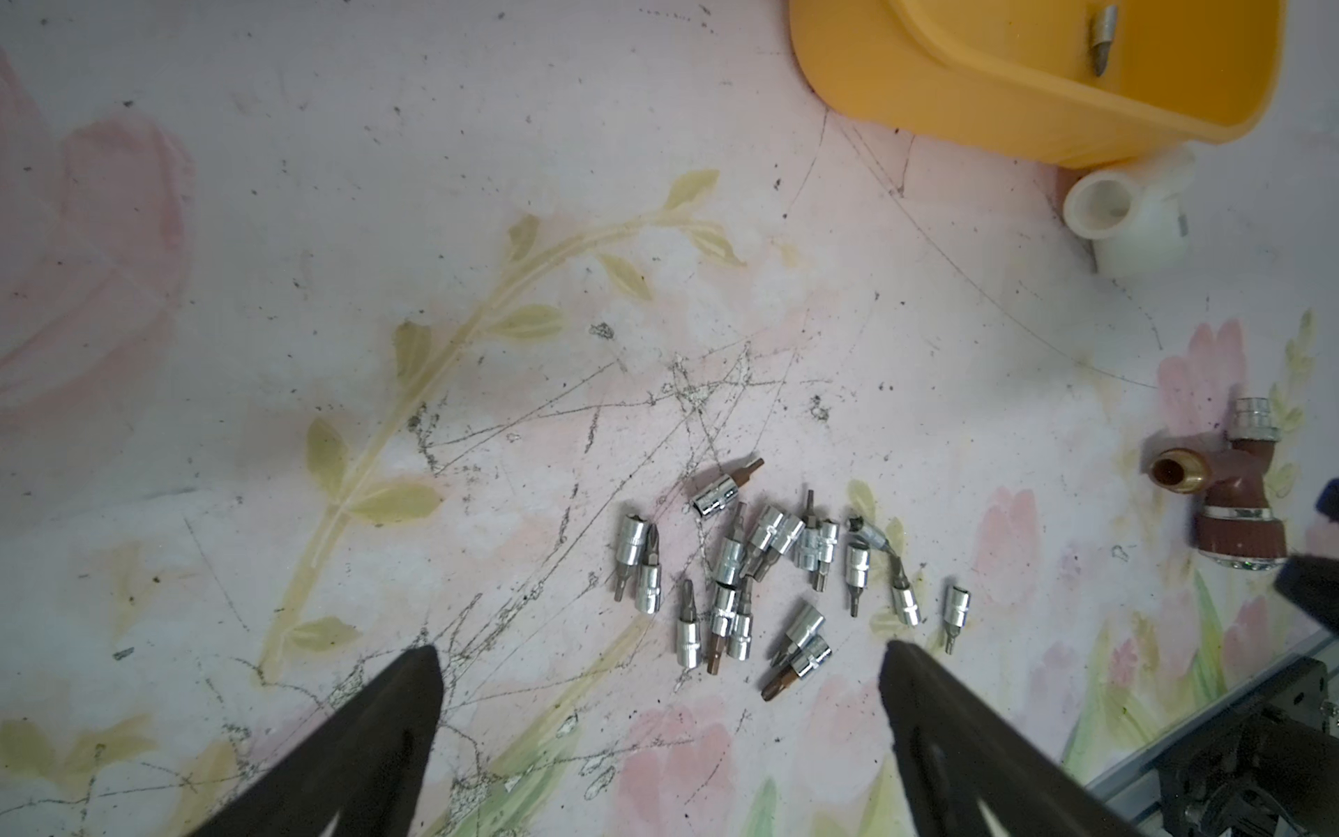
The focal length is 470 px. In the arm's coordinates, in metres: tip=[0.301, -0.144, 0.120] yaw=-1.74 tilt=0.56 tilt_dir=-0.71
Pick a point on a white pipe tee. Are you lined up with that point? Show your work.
White pipe tee: pixel (1130, 218)
Going straight down, the gripper lands at: (584, 540)
Offset right in the picture ≈ 0.278 m
Offset up in the picture ≈ 0.143 m
Picture right, in the arm's axes = (cos(yaw), sin(yaw)) = (cos(-1.74), sin(-1.74)) = (-0.168, -0.986)
Picture up, in the arm's axes = (-sin(yaw), cos(yaw)) = (0.986, -0.168)
Move = offset right × picture right + offset up × picture up = 0.278 × (-0.168, -0.986) + 0.143 × (0.986, -0.168) = (0.094, -0.298) m
Target = tip + move = (0.301, -0.144) + (0.094, -0.298) = (0.395, -0.442) m
Distance to move = √(0.094² + (-0.298)²) = 0.312 m
Lined up (within 0.02 m)? 0.312 ≥ 0.02, so no
